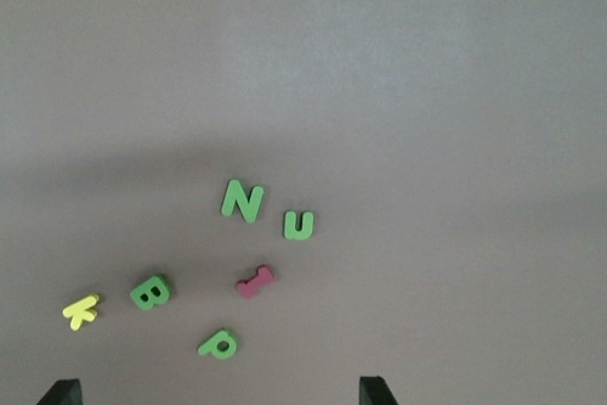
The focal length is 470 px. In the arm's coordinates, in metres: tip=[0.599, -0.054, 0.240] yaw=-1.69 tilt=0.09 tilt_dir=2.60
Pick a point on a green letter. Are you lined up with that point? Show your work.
Green letter: pixel (234, 198)
Where the gripper would land: (248, 226)
Offset right in the image ≈ -0.011 m
Offset up in the image ≈ 0.025 m
Image right, in the arm's axes = (cos(yaw), sin(yaw)) = (cos(-1.69), sin(-1.69)) = (-0.119, -0.993)
Image up, in the arm's axes = (-sin(yaw), cos(yaw)) = (0.993, -0.119)
Move = offset right · image right + offset up · image up = -0.011 · (-0.119, -0.993) + 0.025 · (0.993, -0.119) = (0.026, 0.008) m
Target = tip + move = (0.599, -0.054) + (0.026, 0.008) = (0.625, -0.046) m
Distance to move = √(0.026² + 0.008²) = 0.027 m
Lined up (within 0.02 m)? 0.027 ≥ 0.02, so no
